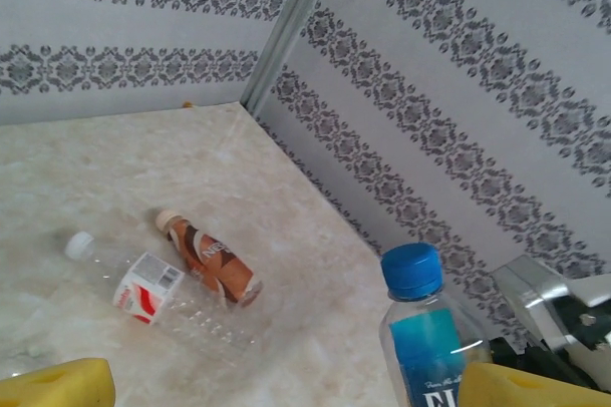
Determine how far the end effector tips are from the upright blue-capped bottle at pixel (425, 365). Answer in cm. 15.5
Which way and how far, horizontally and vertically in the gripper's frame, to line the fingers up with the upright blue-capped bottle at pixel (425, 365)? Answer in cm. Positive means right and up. [7.9, -9.0]
